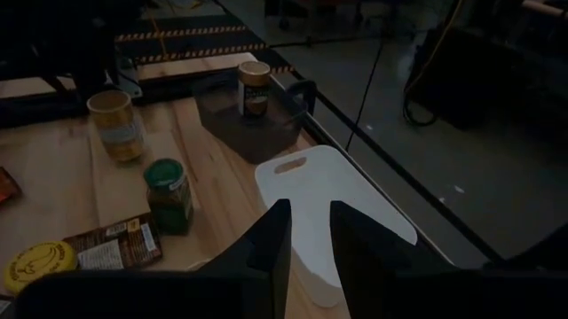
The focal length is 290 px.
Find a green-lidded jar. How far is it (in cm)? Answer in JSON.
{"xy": [169, 195], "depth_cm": 33.4}
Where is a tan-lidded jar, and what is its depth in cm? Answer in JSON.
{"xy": [255, 87], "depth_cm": 53.5}
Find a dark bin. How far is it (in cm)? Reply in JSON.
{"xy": [265, 128], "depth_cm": 46.5}
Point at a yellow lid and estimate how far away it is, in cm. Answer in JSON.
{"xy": [40, 264], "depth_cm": 24.4}
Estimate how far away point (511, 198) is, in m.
1.735
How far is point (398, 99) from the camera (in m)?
2.459
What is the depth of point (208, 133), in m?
0.560
